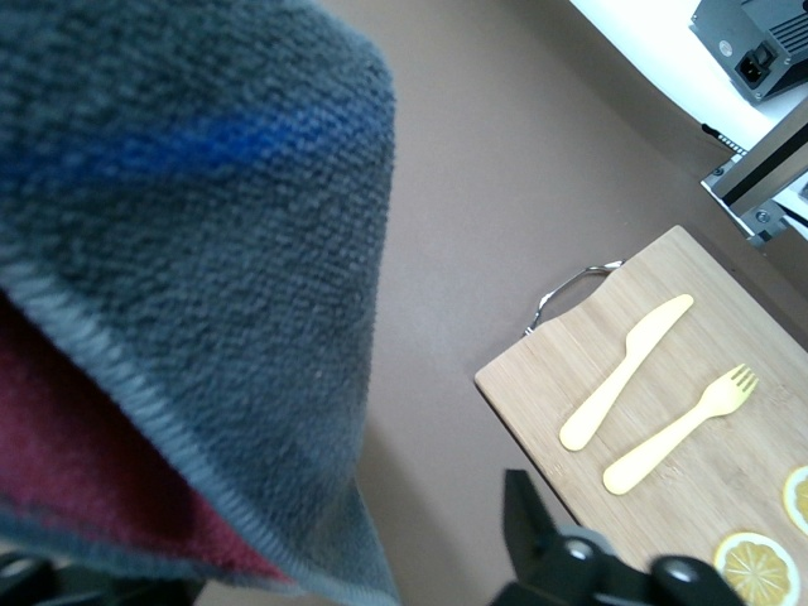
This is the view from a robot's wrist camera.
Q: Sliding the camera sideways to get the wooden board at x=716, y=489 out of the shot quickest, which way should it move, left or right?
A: Left
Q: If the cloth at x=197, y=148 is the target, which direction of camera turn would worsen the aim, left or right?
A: Right
